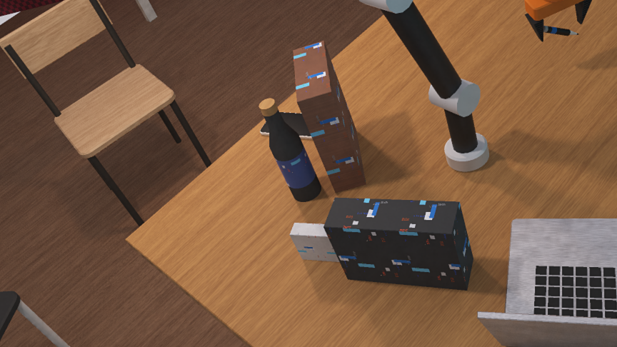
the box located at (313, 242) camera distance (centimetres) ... 115
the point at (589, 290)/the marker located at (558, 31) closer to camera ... point at (589, 290)
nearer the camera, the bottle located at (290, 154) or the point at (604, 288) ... point at (604, 288)
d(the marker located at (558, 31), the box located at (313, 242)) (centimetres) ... 62
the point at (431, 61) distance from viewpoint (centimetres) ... 104
